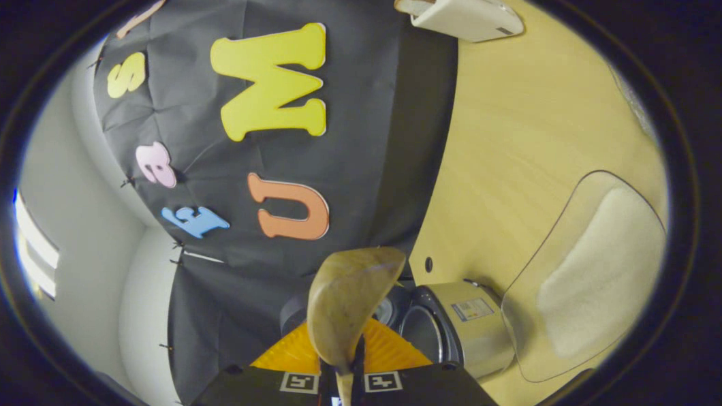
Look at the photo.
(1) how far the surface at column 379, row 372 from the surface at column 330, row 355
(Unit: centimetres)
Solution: They're about 2.6 centimetres apart.
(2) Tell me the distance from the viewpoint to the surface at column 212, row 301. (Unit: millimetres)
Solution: That's 966 millimetres.
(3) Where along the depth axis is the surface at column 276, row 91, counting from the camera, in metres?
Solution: I'd say 0.472 metres.
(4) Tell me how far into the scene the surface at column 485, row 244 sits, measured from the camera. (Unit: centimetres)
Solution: About 44.6 centimetres from the camera.
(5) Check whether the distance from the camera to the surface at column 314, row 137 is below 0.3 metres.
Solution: no
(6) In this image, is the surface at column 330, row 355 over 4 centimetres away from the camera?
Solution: yes
